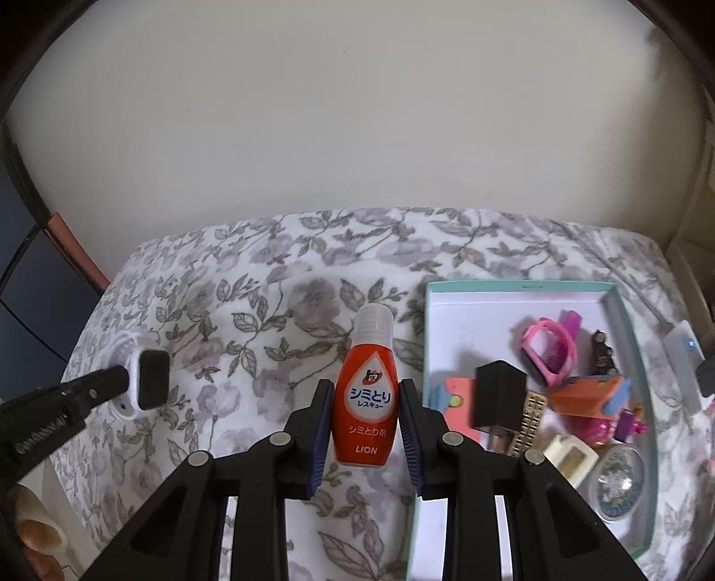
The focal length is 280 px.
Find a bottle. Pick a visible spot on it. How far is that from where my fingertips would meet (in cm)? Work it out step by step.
Where the fingertips would meet: pixel (364, 390), depth ≈ 12.9 cm
Bottle: pixel (366, 406), depth ≈ 10.4 cm
Ahead = object depth - fingertip depth = 10.4 - 12.9 = -2.5 cm
Right of the fingertips ≈ 0.0 cm
Down from the fingertips ≈ 0.0 cm
Total distance = √(ahead² + right² + down²) = √((-2.5)² + 0.0² + 0.0²) = 2.5 cm
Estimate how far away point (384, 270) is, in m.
0.317
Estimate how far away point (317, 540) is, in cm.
17.0
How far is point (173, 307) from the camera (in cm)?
38.2
